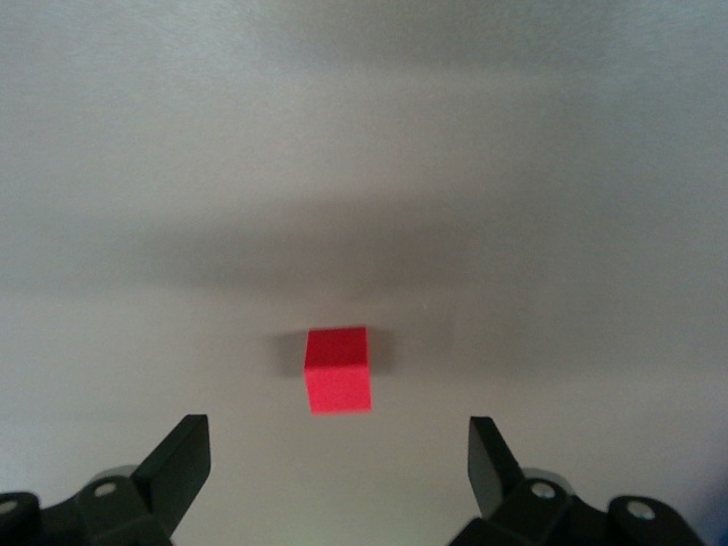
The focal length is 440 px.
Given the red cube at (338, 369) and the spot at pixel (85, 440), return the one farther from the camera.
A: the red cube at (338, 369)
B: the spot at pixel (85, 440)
B

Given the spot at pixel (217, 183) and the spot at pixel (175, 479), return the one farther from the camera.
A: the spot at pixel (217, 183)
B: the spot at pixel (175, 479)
A

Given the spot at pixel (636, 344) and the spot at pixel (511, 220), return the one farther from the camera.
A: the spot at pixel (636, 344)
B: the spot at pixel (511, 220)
A

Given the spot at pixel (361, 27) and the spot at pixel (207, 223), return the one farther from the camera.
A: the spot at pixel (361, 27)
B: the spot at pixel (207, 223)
B

